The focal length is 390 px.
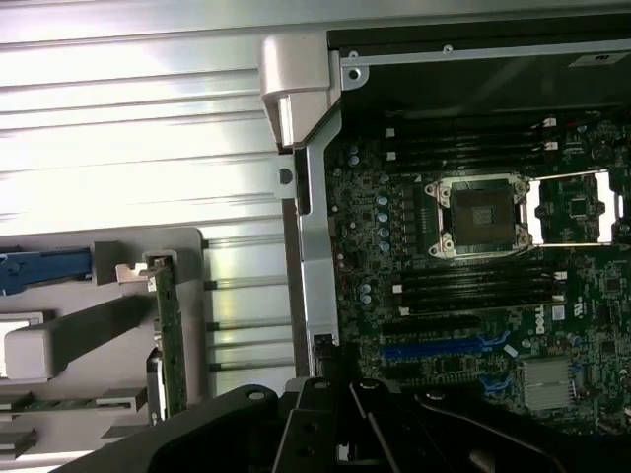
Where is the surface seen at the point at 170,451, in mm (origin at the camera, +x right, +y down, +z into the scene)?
(-29, 43, 78)

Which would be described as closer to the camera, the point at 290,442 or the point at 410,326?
the point at 290,442

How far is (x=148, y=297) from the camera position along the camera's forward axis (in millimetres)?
366

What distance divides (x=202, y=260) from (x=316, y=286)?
0.198m

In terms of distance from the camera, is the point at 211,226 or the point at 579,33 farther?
the point at 211,226

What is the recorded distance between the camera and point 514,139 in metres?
0.349

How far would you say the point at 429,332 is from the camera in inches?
13.97

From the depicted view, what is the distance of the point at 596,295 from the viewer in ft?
1.176

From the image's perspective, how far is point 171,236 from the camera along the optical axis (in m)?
0.365

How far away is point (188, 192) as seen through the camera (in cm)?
36.7

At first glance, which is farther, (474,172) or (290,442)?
(474,172)

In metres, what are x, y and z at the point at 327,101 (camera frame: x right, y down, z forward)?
(0.007, -0.073, 0.203)

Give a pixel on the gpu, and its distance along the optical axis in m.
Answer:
(168, 340), 0.298 m

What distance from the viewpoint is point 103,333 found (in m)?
0.297

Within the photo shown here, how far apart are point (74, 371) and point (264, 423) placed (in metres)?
0.351

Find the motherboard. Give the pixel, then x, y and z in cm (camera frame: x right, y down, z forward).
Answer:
[472,296], at (14.4, 5.0, 35.3)

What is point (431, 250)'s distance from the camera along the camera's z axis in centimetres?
35.3

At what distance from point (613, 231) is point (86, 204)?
461 millimetres

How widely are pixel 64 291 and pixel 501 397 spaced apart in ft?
1.382
